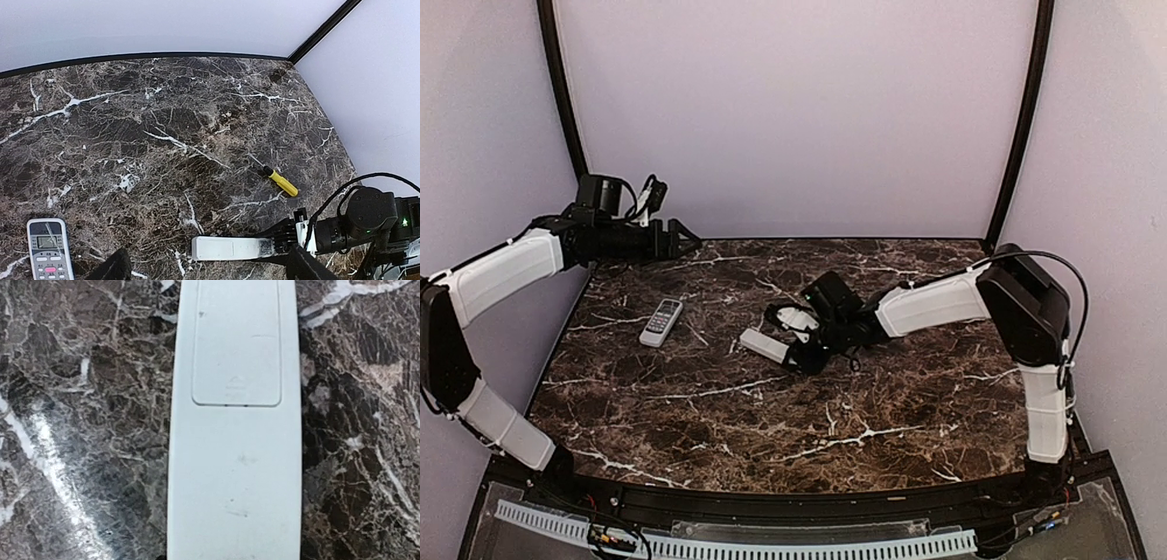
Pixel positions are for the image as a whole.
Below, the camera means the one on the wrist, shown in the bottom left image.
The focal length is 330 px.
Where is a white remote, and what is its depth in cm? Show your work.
Location: (236, 414)
Endpoints: (171, 431), (300, 431)
Size in pixels = 300 − 171 = 129 px
Real size ≈ 3.4 cm
Depth = focal length × real size / size in pixels = 330 × 3.4 / 129 = 8.7 cm
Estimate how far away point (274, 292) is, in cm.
9.5
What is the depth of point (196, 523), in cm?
8.0
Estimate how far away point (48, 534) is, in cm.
10.8
